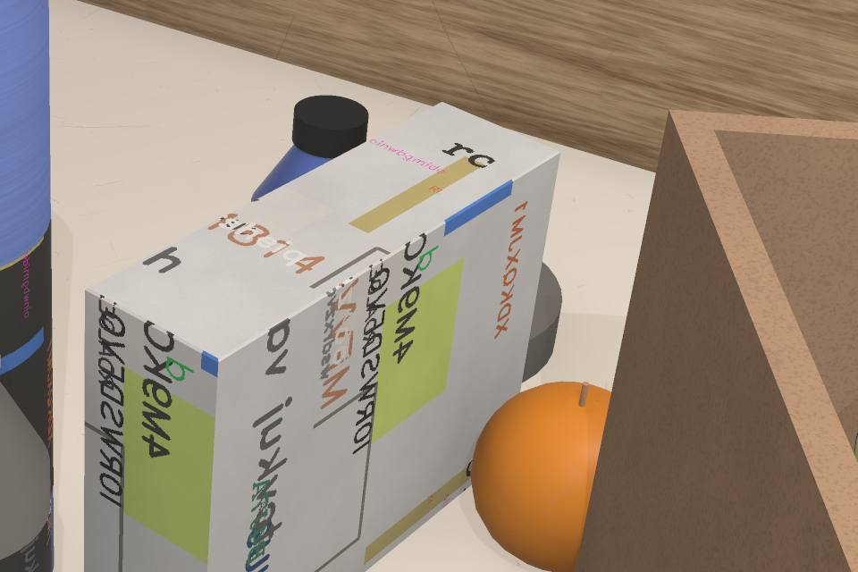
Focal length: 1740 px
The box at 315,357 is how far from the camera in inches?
22.9

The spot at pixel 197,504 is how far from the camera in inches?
22.4

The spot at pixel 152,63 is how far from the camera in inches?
40.9

